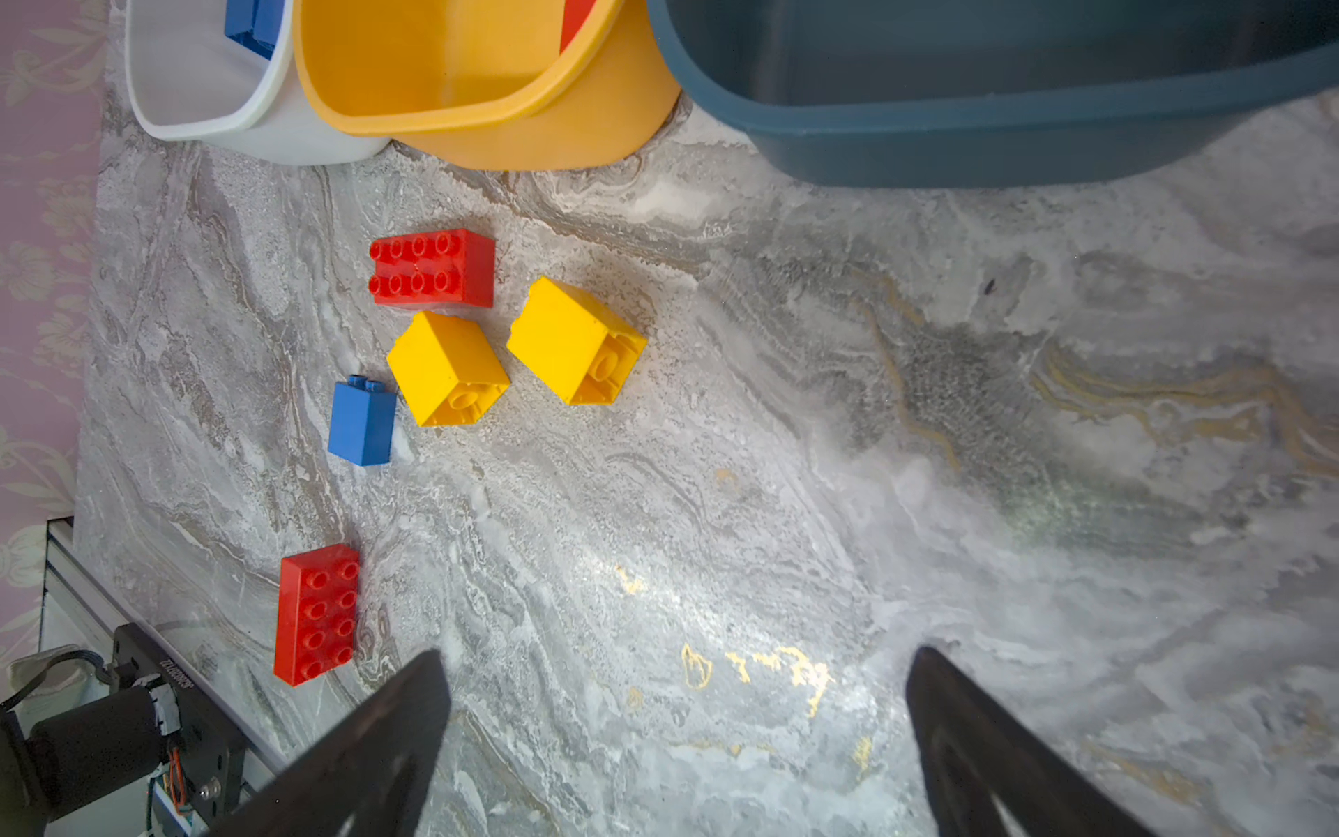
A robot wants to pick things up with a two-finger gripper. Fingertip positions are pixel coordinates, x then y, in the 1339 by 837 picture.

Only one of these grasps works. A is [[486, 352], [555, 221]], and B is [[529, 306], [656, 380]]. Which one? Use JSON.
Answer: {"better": "B", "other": "misses"}

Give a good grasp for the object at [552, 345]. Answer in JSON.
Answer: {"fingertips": [[556, 430], [630, 252]]}

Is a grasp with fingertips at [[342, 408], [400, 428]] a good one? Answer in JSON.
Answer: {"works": true}

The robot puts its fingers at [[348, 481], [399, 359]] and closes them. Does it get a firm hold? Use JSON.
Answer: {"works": true}

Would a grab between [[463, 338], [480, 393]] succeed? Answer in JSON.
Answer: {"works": false, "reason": "too_narrow"}

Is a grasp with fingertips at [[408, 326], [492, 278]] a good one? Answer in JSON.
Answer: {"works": false, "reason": "slips"}

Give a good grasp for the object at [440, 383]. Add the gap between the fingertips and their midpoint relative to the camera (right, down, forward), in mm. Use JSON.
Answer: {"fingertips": [[454, 297], [469, 451]], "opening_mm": 72, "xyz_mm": [-105, -16, 233]}

